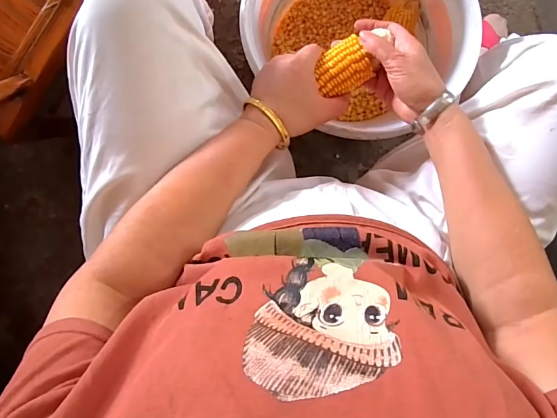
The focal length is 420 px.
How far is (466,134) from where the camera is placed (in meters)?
0.369

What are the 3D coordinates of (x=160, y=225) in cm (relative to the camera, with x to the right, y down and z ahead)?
(-10.0, 1.3, 34.6)

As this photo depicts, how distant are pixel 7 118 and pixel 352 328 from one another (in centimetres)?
59.9

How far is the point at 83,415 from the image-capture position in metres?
0.185

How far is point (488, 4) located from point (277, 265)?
2.775ft

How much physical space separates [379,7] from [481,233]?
0.541 metres

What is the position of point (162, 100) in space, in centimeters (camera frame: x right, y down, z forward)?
(-10.8, -10.3, 37.3)

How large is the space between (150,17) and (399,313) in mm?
331

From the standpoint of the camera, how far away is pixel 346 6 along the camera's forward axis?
71.9 cm

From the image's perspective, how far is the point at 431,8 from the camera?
0.583 meters

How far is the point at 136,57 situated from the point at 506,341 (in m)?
0.419

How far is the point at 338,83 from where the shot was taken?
0.418 meters

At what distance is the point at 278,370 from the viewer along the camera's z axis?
8.25 inches

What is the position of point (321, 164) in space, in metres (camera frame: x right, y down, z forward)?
(0.090, -0.094, 0.868)

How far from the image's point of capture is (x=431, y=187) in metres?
0.429

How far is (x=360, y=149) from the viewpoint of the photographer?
88.4 centimetres

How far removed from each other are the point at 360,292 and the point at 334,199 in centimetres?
14.0

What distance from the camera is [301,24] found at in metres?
0.730
